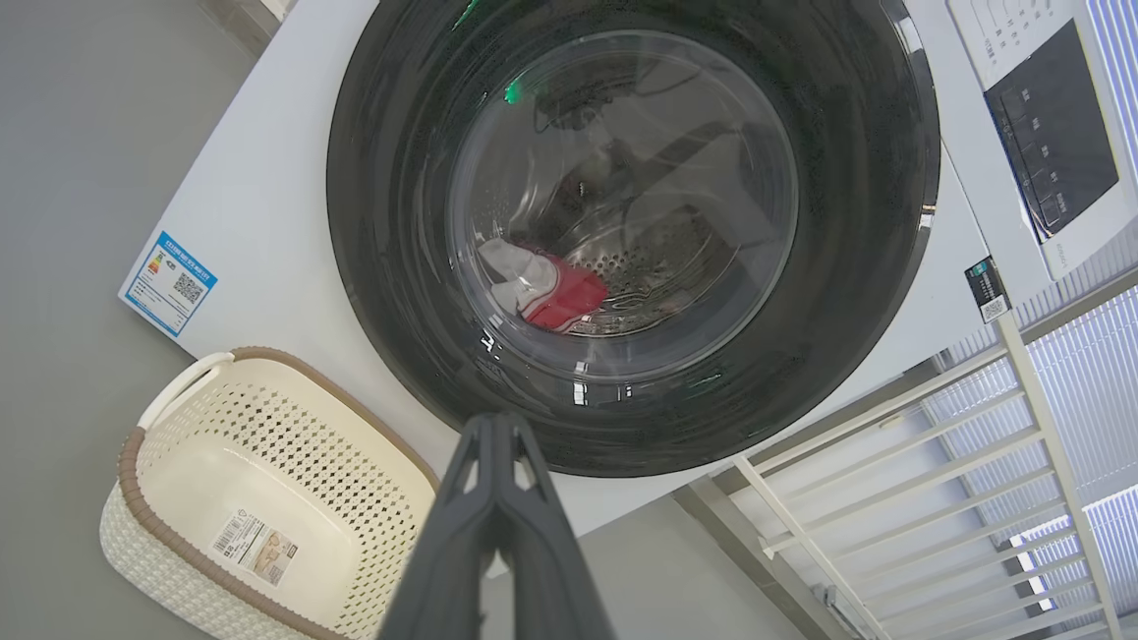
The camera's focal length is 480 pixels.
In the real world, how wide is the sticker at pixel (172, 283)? Somewhere near 6.6 centimeters.
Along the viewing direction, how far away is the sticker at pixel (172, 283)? About 47.0 centimeters from the camera.
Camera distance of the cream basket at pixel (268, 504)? Depth: 51.5 centimeters.
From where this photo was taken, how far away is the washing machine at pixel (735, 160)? I'd say 36.9 centimeters.
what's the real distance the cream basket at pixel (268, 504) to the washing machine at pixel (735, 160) Roughly 56.2 centimeters.
